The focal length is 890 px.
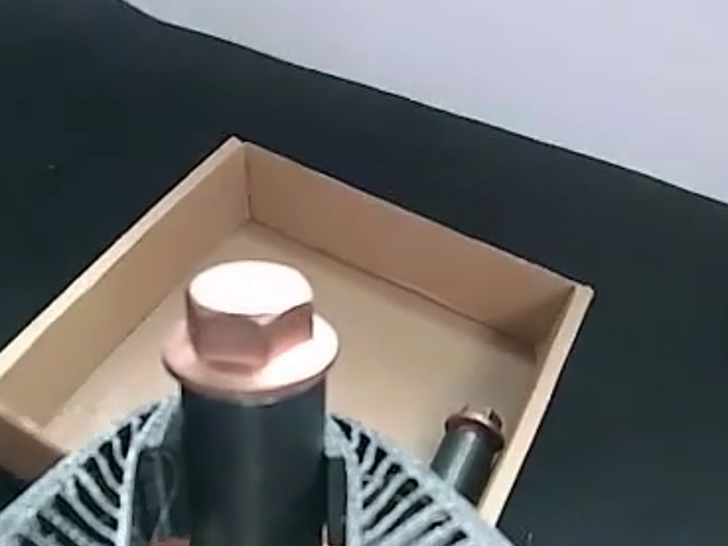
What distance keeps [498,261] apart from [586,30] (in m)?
0.14

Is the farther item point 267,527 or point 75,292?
point 75,292

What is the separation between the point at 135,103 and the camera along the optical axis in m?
0.45

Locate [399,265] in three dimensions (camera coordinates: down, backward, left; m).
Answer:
(-0.003, -0.364, -0.014)

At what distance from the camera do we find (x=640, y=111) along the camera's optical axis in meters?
0.44

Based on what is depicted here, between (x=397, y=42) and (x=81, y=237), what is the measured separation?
0.19 m

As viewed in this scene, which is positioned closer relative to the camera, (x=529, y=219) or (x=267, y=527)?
(x=267, y=527)

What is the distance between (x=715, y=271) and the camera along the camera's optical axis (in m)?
0.42

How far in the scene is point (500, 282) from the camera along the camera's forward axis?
34.8 centimetres

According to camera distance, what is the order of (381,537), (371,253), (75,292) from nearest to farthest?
(381,537) < (75,292) < (371,253)

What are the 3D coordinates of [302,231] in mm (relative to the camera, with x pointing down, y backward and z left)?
(-18, -379, 26)

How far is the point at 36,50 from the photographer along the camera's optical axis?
1.547 feet

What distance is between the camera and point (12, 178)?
0.40 metres

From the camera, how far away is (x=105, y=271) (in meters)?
0.32

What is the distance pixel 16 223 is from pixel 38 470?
5.43 inches

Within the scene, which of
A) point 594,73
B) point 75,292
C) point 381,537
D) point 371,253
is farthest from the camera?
point 594,73

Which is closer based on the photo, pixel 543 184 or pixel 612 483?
pixel 612 483

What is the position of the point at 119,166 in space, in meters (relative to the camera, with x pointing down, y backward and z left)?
(-0.050, -0.414, 0.115)

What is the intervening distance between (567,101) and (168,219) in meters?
0.21

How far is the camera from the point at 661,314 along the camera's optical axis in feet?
1.28

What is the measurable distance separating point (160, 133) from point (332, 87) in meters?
0.10

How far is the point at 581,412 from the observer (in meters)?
0.35

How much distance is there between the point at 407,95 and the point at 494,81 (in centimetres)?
4.8
